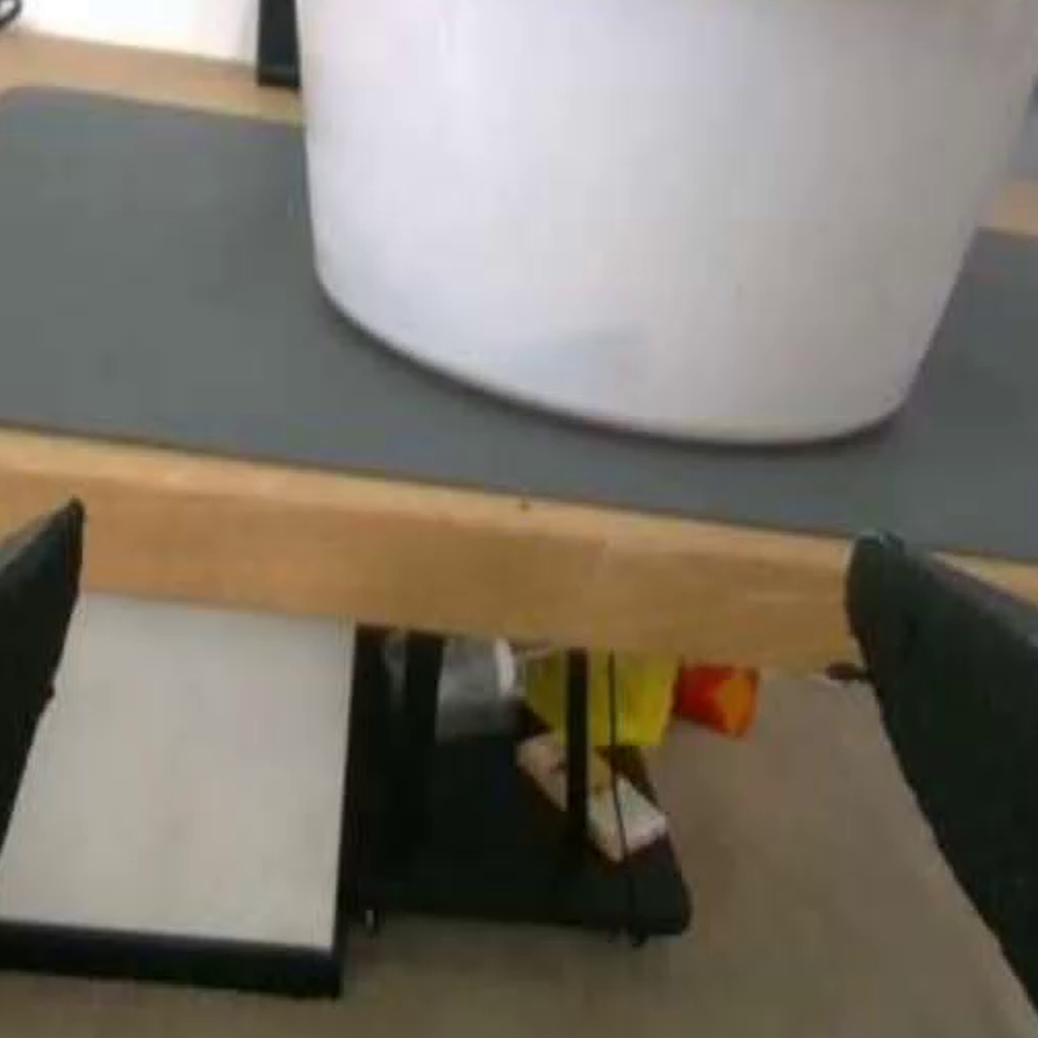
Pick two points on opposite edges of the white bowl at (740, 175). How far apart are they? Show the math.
Actual size ≈ 18.7 cm
Edge pixels: (308, 107), (981, 214)
Size in the image = √((981 − 308)² + (214 − 107)²) = 681 px
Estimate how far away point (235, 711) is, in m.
1.04
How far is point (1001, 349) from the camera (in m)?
0.40
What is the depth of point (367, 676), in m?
1.10
